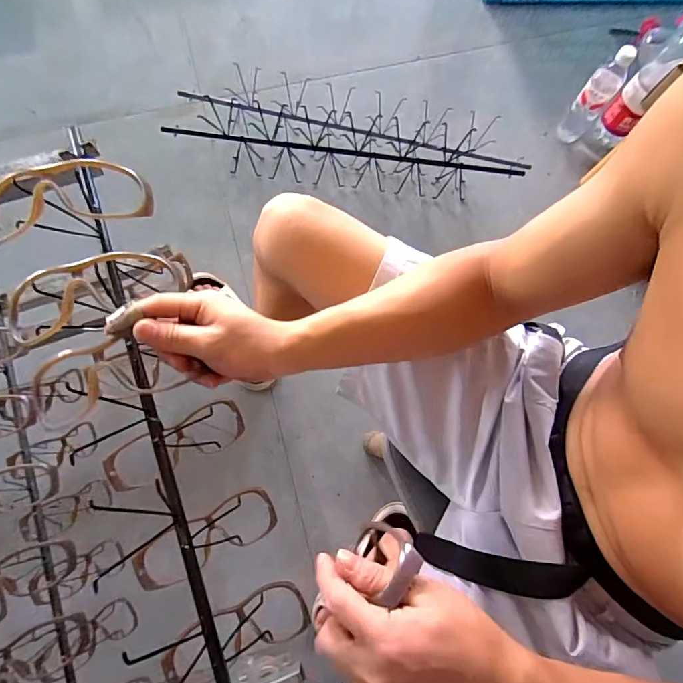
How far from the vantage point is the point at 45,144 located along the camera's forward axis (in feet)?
3.017

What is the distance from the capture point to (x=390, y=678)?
25.8 cm

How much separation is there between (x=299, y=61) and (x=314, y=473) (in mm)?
956

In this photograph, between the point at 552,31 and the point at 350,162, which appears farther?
the point at 552,31

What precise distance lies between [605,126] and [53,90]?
128.3cm

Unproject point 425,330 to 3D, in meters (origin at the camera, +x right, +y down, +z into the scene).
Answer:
(0.073, -0.010, 0.382)

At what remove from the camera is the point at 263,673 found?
1.989ft

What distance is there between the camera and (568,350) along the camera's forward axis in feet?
1.628

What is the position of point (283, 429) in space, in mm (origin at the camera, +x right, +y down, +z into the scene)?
(-109, 164, 810)

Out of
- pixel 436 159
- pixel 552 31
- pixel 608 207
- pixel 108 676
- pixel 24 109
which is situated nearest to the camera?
pixel 608 207

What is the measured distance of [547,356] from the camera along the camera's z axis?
0.430 meters

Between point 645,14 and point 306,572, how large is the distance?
1.536 m

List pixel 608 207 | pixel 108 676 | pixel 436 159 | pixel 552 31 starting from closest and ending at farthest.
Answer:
1. pixel 608 207
2. pixel 108 676
3. pixel 436 159
4. pixel 552 31

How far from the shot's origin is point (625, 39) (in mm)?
1157

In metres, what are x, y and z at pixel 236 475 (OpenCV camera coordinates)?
(-0.191, 0.243, 0.783)

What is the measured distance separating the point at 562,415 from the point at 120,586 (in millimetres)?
620

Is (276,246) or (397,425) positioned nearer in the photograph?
(276,246)

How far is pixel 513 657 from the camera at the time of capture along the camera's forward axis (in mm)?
262

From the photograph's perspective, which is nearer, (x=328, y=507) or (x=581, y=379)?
(x=581, y=379)

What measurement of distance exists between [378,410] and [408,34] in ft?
3.361

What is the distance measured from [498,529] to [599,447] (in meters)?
0.133

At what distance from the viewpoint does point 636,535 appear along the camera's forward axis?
31.7cm

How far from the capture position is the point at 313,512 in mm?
776
